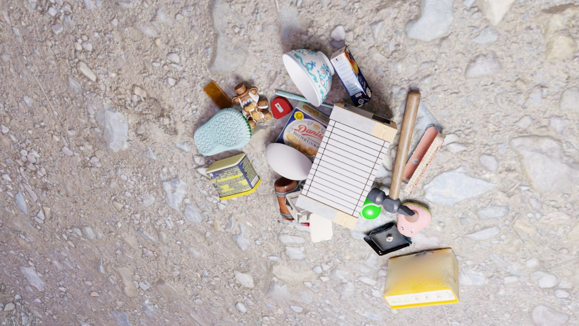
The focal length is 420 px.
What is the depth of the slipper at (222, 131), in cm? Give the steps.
Edge pixels: (193, 139), (249, 125)
Physical span parallel to the image plane ~ 16.1 cm
Apparent span = sqrt((249 - 193)**2 + (139 - 125)**2) = 58 px
Depth = focal length * physical span / apparent span = 420 * 16.1 / 58 = 116.6 cm
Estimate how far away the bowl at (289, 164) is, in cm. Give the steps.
Edge pixels: (265, 151), (310, 170)
Physical span parallel to the image plane ~ 13.4 cm
Apparent span = sqrt((310 - 265)**2 + (170 - 151)**2) = 49 px
Depth = focal length * physical span / apparent span = 420 * 13.4 / 49 = 114.9 cm
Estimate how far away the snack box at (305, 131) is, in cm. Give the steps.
Edge pixels: (316, 108), (295, 149)
Physical span parallel to the image plane ~ 12.2 cm
Apparent span = sqrt((316 - 295)**2 + (149 - 108)**2) = 46 px
Depth = focal length * physical span / apparent span = 420 * 12.2 / 46 = 111.4 cm
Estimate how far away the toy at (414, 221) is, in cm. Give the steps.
Edge pixels: (410, 202), (410, 237)
Physical span parallel to the image plane ~ 9.7 cm
Apparent span = 237 - 202 = 35 px
Depth = focal length * physical span / apparent span = 420 * 9.7 / 35 = 116.4 cm
